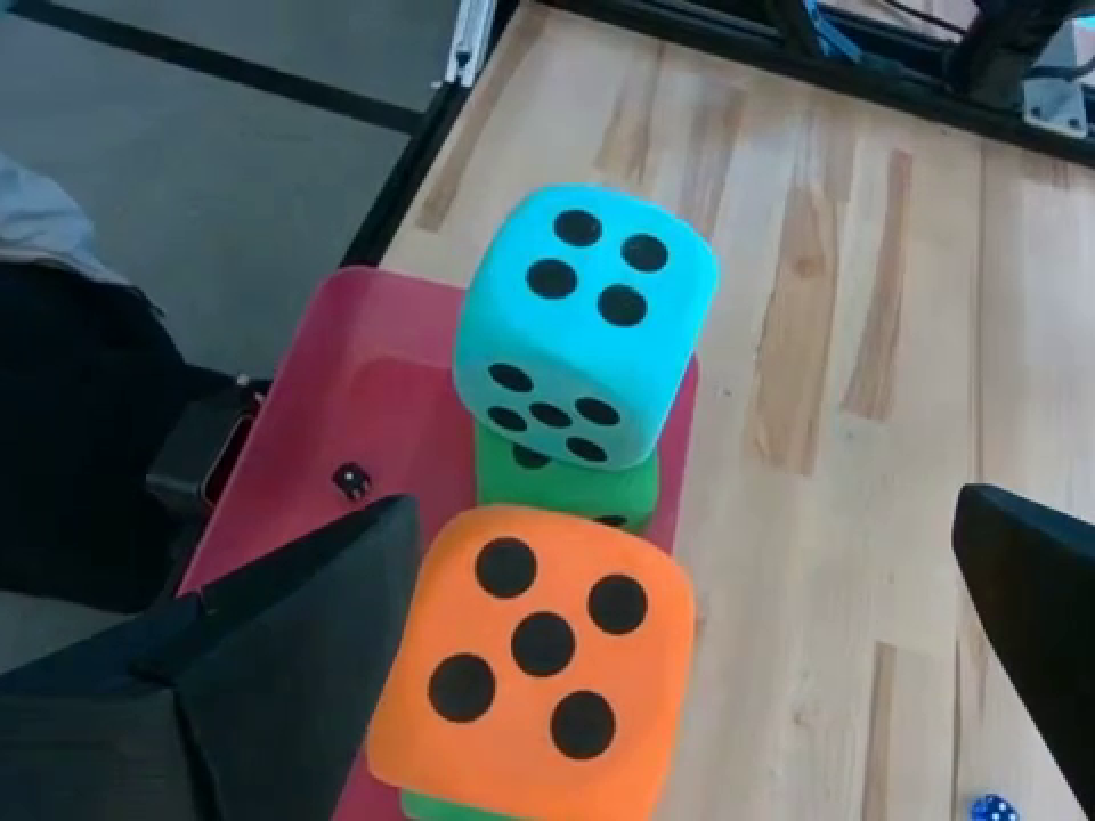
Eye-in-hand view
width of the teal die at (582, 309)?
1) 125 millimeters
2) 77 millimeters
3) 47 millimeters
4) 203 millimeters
2) 77 millimeters
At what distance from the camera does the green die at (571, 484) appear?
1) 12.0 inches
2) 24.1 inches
1) 12.0 inches
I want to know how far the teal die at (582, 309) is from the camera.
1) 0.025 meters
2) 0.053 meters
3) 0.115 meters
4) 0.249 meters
4) 0.249 meters
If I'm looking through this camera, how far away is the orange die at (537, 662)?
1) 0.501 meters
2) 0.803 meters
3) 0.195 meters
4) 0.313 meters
3) 0.195 meters
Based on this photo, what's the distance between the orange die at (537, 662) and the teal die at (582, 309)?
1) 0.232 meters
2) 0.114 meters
2) 0.114 meters
